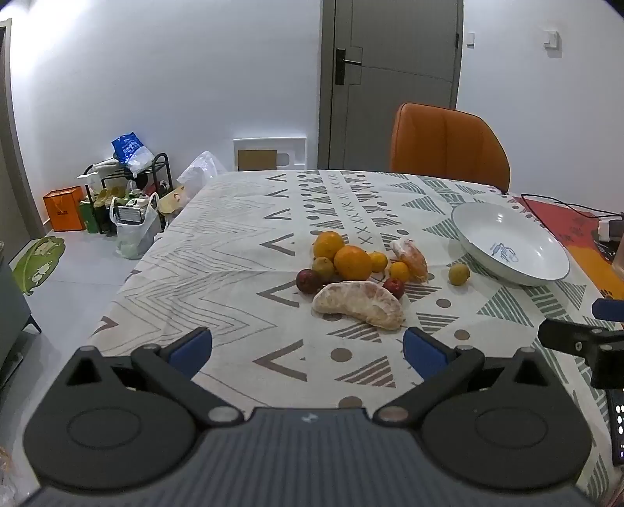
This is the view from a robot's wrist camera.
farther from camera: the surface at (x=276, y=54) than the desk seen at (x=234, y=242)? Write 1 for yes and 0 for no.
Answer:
1
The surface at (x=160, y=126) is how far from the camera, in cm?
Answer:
155.9
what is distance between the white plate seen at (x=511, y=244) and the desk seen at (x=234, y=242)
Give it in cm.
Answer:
42.5
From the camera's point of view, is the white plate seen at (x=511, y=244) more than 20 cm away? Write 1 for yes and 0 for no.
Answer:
1
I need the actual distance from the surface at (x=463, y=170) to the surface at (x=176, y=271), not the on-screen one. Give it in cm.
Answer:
91.5
